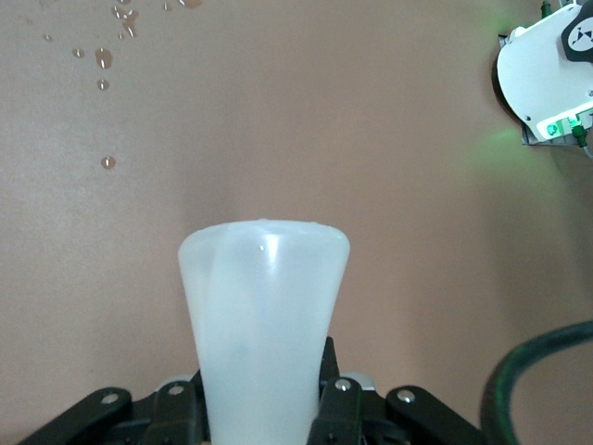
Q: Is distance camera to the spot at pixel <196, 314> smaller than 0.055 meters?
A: No
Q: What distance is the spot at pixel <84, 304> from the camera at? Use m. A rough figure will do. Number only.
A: 0.28
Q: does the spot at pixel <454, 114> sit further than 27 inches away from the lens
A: No
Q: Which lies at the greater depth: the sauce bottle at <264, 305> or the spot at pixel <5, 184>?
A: spot at pixel <5, 184>
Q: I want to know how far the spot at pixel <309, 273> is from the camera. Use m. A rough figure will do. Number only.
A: 0.12
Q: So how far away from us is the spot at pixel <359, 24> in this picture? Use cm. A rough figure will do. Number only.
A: 45
